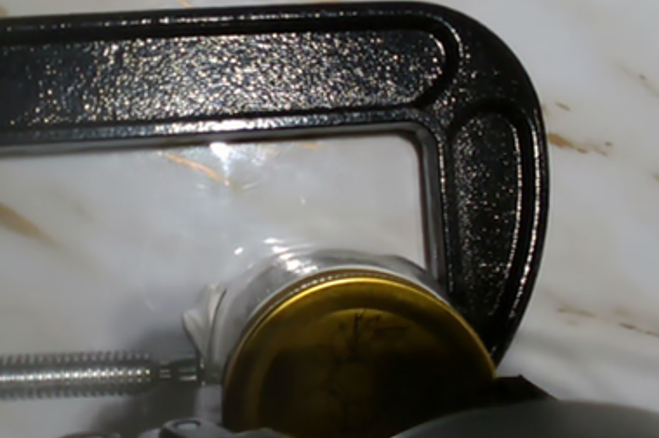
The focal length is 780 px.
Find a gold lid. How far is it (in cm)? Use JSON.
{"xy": [359, 358], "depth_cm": 21.0}
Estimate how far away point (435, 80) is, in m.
0.281
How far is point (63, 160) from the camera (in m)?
0.287
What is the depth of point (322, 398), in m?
0.210
